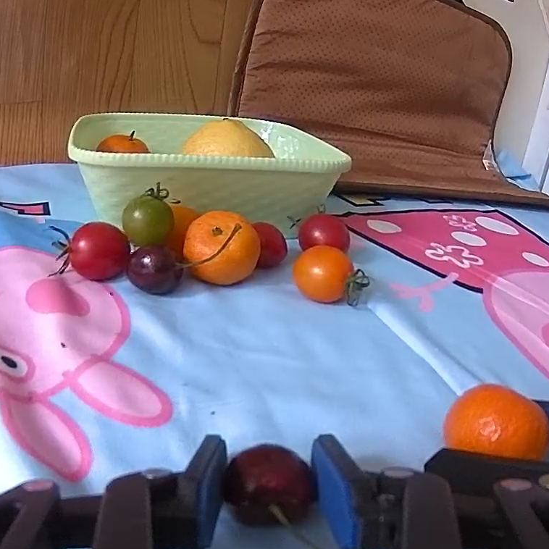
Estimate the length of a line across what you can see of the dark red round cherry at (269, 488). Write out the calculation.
Actual size ~ 2.3 cm
Edge pixels: (269, 444), (269, 526)
Size in the image = 526 - 444 = 82 px
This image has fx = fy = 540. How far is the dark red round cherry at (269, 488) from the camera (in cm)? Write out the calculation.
Depth = focal length * actual size / size in the image = 540 * 2.3 / 82 = 15.1 cm
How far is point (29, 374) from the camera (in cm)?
18.4
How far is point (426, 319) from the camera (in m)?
0.266
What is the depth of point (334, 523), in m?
0.123
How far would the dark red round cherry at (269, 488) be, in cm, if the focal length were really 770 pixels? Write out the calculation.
Depth = focal length * actual size / size in the image = 770 * 2.3 / 82 = 21.6 cm
